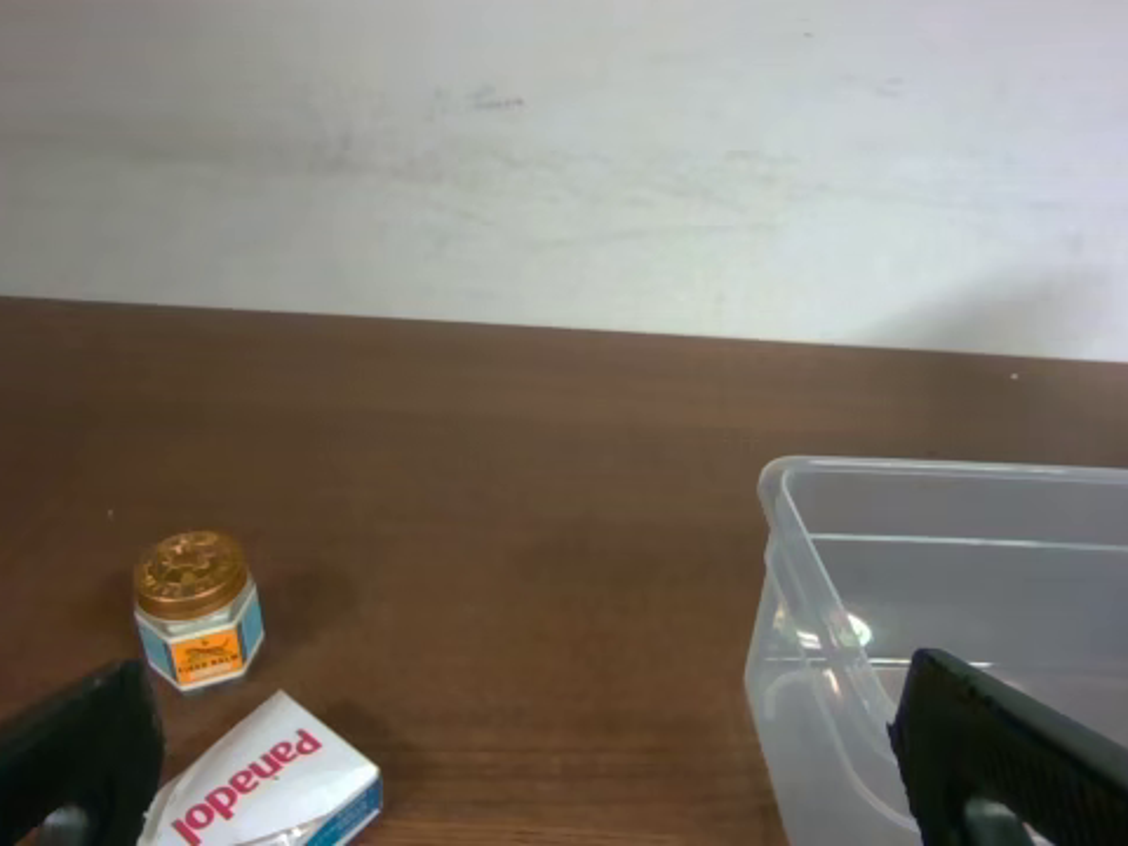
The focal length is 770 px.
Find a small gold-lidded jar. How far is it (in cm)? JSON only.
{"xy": [198, 614], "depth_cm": 27.2}
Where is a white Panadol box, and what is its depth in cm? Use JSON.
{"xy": [262, 779], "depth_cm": 22.8}
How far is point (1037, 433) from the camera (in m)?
0.53
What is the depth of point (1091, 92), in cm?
54.2
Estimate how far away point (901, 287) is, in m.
0.62
